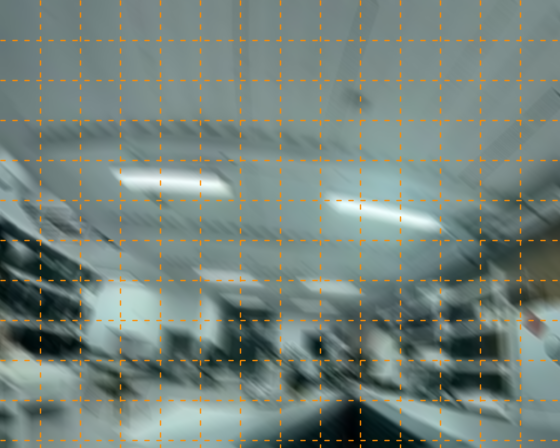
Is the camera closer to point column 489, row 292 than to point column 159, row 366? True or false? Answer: true
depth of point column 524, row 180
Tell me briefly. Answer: 1.80 m, roughly.
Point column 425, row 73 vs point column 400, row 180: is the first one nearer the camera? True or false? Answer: true
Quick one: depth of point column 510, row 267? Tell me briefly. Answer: It's roughly 2.10 m from the lens.
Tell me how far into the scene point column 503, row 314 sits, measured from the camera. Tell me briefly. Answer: Looks like 1.50 m.
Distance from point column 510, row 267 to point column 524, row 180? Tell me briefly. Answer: About 1.13 m, straight-line.
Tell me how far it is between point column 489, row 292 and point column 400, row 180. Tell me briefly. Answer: Straight line: 1.70 m.
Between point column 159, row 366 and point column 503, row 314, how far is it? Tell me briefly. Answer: Estimated: 6.37 m.
